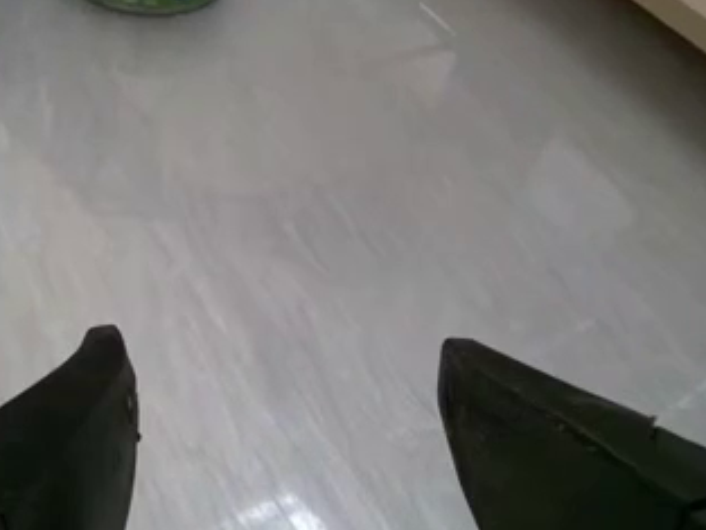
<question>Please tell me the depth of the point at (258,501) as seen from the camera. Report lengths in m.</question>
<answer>0.210m</answer>
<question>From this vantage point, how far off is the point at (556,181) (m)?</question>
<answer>0.316m</answer>
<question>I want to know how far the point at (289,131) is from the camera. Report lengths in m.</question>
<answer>0.306m</answer>
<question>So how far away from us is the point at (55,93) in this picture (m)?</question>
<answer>0.294m</answer>
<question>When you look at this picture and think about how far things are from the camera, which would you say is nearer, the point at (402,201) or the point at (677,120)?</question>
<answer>the point at (402,201)</answer>
